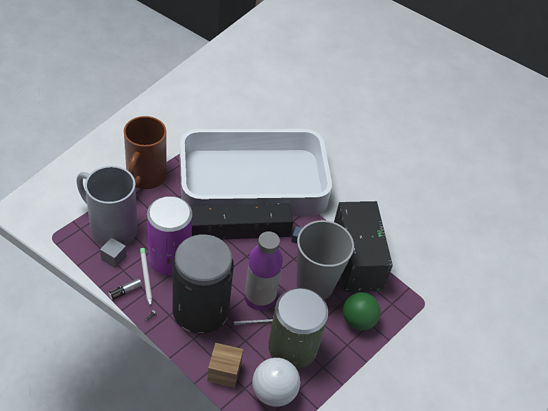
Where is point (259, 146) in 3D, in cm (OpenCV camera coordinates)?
(-2.6, -10.6, 141.1)

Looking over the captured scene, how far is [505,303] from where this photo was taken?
1268 mm

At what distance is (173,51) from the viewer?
254.5 cm

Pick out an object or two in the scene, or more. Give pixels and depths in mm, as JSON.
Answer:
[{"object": "ball", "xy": [276, 381], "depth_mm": 1071}, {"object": "jar", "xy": [202, 283], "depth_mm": 1074}, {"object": "can", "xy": [298, 327], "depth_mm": 1074}]

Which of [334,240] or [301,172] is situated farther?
[301,172]

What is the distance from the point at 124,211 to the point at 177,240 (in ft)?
0.331

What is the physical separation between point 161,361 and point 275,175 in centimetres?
68.2

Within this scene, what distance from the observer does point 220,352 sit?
3.661ft

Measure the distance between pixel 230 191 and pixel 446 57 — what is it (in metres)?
0.593

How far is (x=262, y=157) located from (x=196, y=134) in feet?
0.407

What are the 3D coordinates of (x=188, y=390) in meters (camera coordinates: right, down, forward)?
(-0.196, 0.423, 1.816)

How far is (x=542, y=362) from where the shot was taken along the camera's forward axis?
1206mm

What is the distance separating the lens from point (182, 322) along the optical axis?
3.816 ft

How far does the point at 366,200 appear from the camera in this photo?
1376 millimetres

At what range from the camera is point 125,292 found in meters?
1.198

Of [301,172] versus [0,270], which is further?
[0,270]

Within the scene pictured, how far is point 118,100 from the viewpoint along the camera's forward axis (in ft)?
7.815

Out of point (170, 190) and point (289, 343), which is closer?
point (289, 343)
